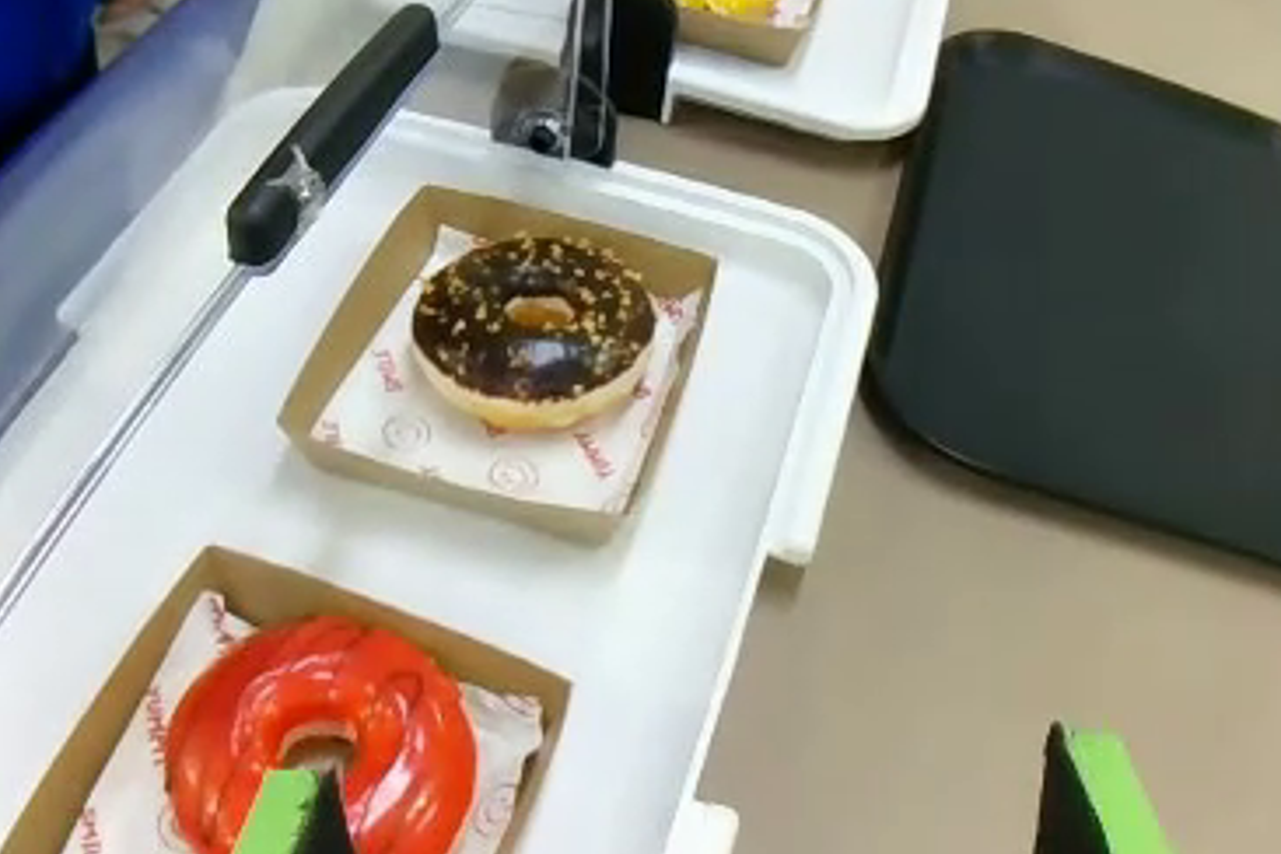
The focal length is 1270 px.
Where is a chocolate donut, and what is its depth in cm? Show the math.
Pixel: (533, 334)
Endpoints: (414, 332), (652, 332)
Apparent size = 652 − 414 = 238 px
Actual size ≈ 9.1 cm
Depth = focal length × actual size / apparent size = 1270 × 9.1 / 238 = 48.6 cm
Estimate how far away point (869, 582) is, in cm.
45.4
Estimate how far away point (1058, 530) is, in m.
0.478
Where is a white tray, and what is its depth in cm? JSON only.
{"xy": [859, 78], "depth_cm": 66.4}
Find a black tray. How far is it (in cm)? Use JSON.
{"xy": [1132, 316], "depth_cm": 56.5}
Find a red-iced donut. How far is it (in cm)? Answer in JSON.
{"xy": [323, 677], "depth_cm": 36.4}
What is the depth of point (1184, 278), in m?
0.588
